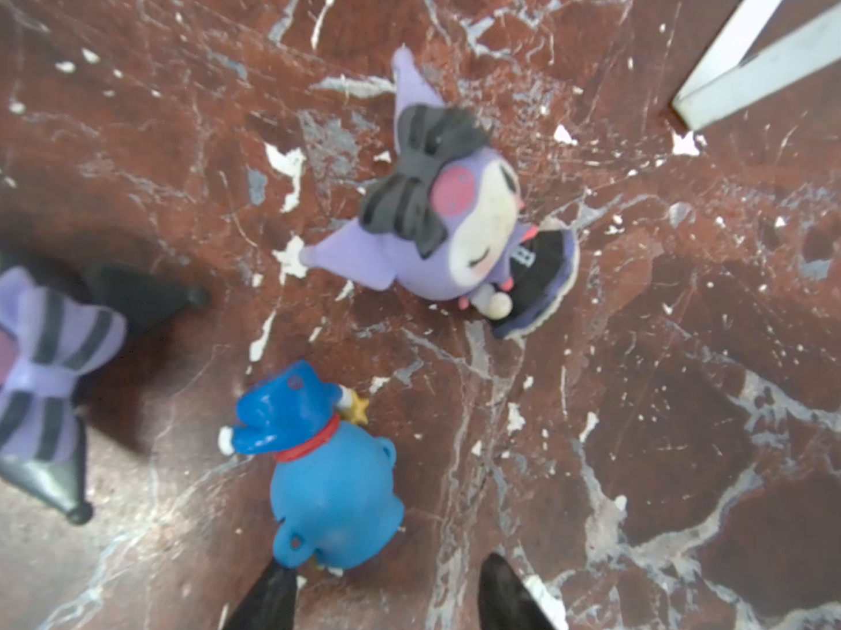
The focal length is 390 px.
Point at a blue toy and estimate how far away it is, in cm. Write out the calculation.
Pixel: (337, 506)
Endpoints: (283, 372), (359, 564)
Size in the image = sqrt((359 - 283)^2 + (564 - 372)^2) = 206 px
Actual size ≈ 4.6 cm
Depth = focal length * actual size / size in the image = 390 * 4.6 / 206 = 8.7 cm
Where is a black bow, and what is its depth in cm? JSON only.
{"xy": [441, 135], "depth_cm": 8.1}
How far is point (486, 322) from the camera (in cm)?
12.2
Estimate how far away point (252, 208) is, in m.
0.105
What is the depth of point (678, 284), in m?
0.139
